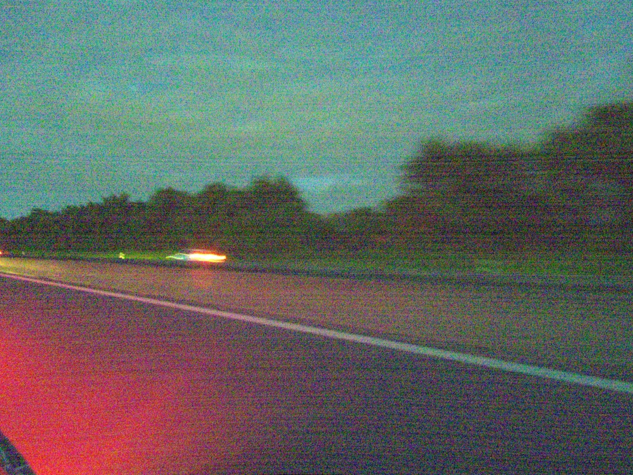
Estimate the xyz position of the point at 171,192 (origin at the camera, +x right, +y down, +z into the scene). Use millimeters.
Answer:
(-21949, -6614, 59086)

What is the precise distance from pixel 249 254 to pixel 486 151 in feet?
85.4

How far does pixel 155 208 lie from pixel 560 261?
48160 mm

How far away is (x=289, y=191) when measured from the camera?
138 ft

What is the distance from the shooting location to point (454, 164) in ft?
97.6

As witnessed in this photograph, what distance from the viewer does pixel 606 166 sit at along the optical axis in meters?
25.0

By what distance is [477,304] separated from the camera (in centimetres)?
556

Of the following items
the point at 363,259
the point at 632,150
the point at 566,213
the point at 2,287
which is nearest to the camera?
the point at 2,287

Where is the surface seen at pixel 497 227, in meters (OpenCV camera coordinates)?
(12.81, -0.67, 28.41)

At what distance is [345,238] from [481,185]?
13636mm

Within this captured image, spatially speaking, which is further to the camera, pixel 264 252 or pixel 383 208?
pixel 264 252

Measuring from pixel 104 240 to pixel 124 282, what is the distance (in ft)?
218

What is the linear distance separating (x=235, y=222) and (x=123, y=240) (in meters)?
30.9

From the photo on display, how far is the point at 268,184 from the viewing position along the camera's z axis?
4199cm

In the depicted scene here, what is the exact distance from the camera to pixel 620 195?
25573mm

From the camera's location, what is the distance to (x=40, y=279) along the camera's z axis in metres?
17.0

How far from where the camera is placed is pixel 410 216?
108 feet

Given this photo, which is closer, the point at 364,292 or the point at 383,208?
the point at 364,292

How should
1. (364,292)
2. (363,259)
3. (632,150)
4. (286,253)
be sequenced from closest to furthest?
(364,292) → (632,150) → (363,259) → (286,253)

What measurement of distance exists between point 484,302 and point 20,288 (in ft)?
49.5

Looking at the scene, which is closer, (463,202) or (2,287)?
(2,287)

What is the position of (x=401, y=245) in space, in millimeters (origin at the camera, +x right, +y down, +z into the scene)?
(6915, 598, 32531)

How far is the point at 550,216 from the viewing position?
26181mm
